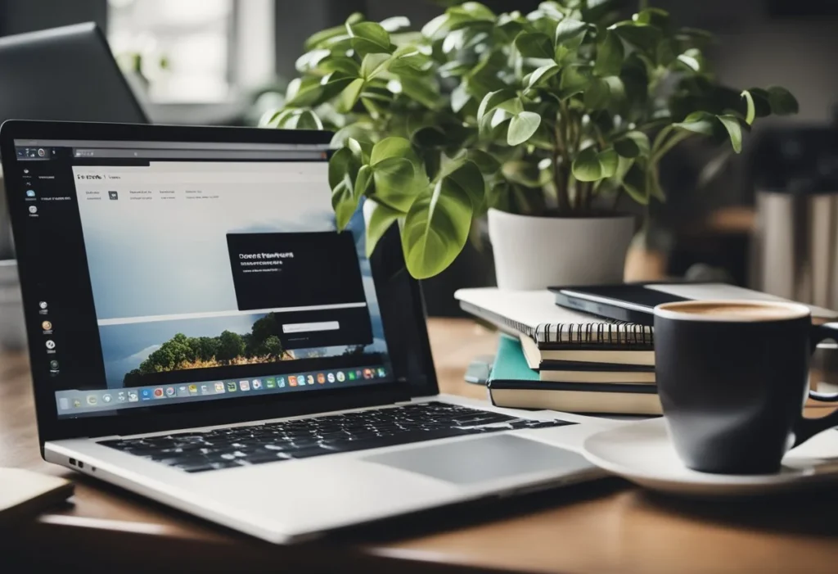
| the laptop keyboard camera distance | 33 in |
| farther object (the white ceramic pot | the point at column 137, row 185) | the white ceramic pot |
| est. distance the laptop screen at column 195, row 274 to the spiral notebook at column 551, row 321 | 9 in |
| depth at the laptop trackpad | 31 in |
